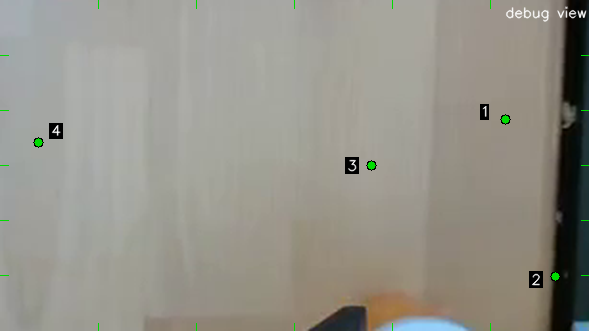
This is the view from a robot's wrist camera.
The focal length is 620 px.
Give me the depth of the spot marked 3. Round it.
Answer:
The spot marked 3 is at a depth of 21 cm.
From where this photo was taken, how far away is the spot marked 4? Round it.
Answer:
The camera depth at the spot marked 4 is 21 cm.
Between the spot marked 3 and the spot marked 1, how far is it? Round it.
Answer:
The real-world distance between the spot marked 1 and the spot marked 3 is approximately 5 cm.
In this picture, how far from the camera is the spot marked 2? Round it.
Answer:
From the viewpoint of this photo, the spot marked 2 is 22 cm away.
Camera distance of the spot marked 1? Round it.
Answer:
The spot marked 1 has a depth from the camera of 22 cm.
